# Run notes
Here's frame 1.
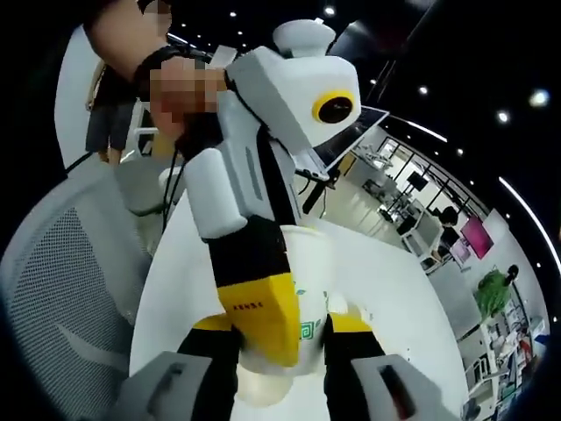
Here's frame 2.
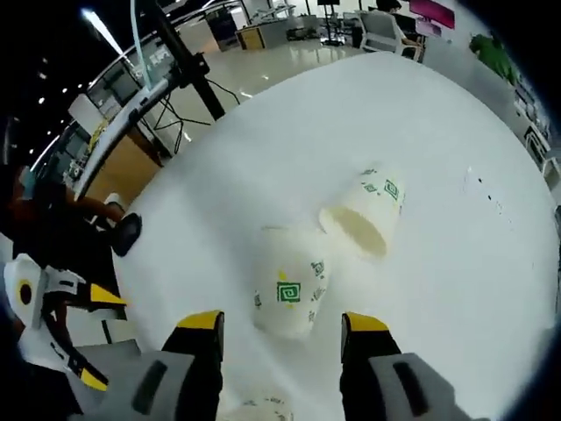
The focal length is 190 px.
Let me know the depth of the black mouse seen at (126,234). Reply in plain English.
Somewhere near 10.0 in.
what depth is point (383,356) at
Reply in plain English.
Roughly 2.2 in.
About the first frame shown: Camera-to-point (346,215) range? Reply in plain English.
Point (346,215) sits about 111.9 in away.
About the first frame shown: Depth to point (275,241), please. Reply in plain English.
3.0 in from the camera.
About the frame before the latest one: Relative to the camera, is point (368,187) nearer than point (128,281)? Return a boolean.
false
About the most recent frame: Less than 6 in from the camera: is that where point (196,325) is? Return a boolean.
true
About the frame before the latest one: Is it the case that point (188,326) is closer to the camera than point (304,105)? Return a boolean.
false
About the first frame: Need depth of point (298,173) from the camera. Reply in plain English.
16.8 in or so.
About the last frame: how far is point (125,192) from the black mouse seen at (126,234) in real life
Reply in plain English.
Approximately 59.5 in.
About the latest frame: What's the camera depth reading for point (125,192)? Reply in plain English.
47.5 in, roughly.
